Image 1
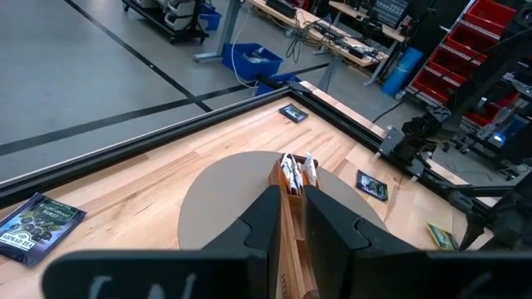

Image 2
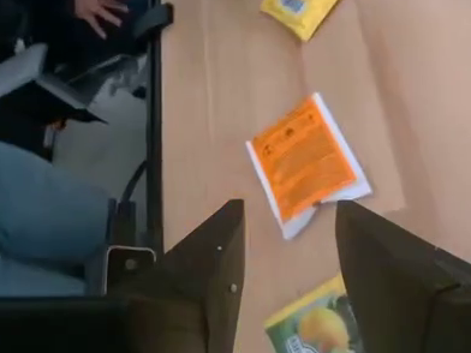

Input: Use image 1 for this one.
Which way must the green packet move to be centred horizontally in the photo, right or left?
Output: Right.
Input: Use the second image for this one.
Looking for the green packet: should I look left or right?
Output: Right.
